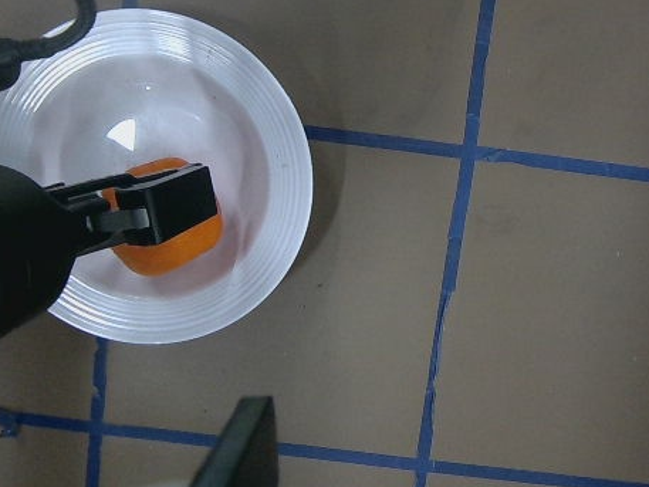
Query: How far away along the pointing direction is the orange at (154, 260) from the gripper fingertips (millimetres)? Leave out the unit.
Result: 244
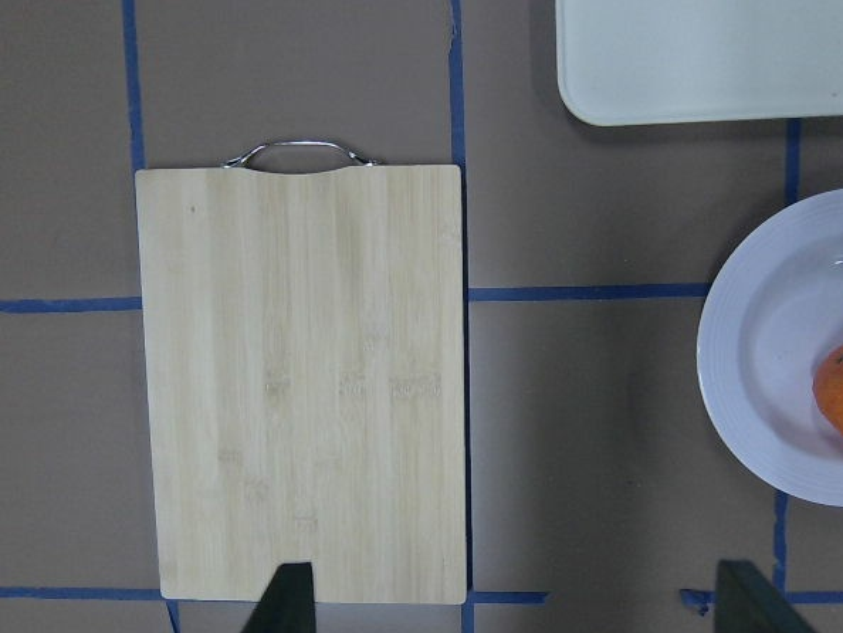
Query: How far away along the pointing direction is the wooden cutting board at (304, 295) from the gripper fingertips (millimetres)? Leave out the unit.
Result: 334
